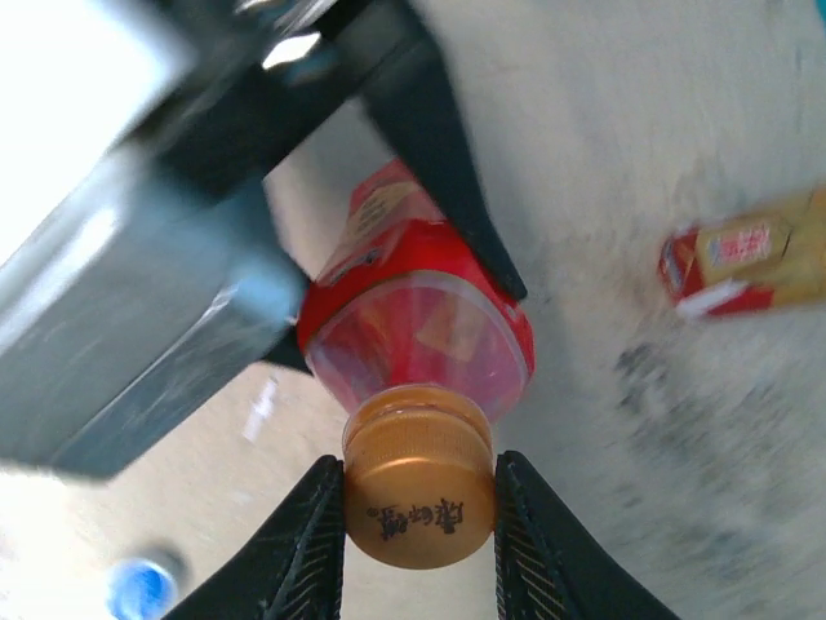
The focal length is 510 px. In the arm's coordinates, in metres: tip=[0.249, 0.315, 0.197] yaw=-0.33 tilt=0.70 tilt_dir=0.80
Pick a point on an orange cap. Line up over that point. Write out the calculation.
Orange cap: at (420, 497)
Where the gripper would land: (421, 479)
Error right in the image ≈ -0.004 m
Error up in the image ≈ -0.001 m
Image right, in the arm's axes = (cos(yaw), sin(yaw)) = (cos(-0.33), sin(-0.33)) = (0.946, -0.324)
Image up, in the arm's axes = (-sin(yaw), cos(yaw)) = (0.324, 0.946)
Move = error right × image right + error up × image up = -0.004 × (0.946, -0.324) + (-0.001) × (0.324, 0.946) = (-0.004, 0.000) m
Target = tip + move = (0.249, 0.315) + (-0.004, 0.000) = (0.245, 0.315) m
Length of the move = √((-0.004)² + 0.000²) = 0.004 m
Lined up before moving (within 0.02 m)? 0.004 < 0.02, so yes
